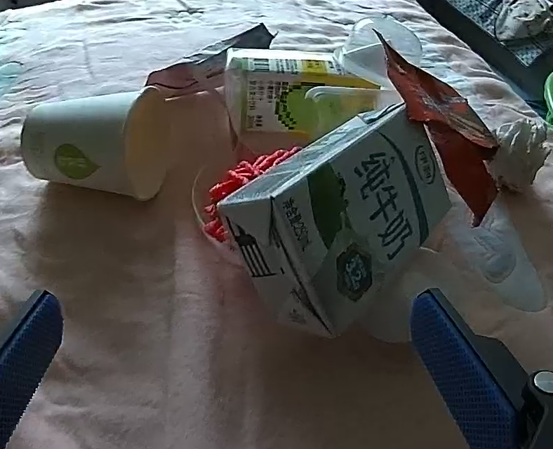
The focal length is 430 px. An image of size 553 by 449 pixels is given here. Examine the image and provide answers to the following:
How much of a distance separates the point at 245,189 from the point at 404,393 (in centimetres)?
12.6

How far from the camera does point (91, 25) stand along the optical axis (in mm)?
441

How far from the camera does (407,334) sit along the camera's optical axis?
8.01 inches

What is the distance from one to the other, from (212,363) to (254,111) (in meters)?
0.18

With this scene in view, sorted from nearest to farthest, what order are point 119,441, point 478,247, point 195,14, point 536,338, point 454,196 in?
point 119,441
point 536,338
point 478,247
point 454,196
point 195,14

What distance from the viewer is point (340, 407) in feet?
0.62

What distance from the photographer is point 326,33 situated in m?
0.44

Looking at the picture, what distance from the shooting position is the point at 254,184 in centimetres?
17.6

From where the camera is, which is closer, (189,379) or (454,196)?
(189,379)

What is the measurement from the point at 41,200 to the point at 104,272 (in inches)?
3.16

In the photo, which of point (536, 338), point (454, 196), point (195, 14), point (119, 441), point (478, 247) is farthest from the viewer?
point (195, 14)

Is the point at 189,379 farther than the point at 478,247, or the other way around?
the point at 478,247

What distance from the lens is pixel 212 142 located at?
0.31m

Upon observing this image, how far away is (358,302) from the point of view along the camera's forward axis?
172mm

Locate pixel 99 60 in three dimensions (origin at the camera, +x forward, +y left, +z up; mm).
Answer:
(384, 177, 162)

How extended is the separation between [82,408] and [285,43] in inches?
15.02

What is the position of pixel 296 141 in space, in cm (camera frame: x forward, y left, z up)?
(31.2, -1.5, 6.0)

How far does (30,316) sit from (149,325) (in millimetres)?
120

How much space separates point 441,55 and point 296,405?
40.2 cm

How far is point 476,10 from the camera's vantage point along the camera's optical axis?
1.07 m

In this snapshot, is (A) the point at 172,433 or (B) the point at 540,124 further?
(B) the point at 540,124

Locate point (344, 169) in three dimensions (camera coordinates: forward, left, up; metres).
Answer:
(0.169, -0.027, 0.021)

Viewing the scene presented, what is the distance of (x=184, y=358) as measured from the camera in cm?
20.0
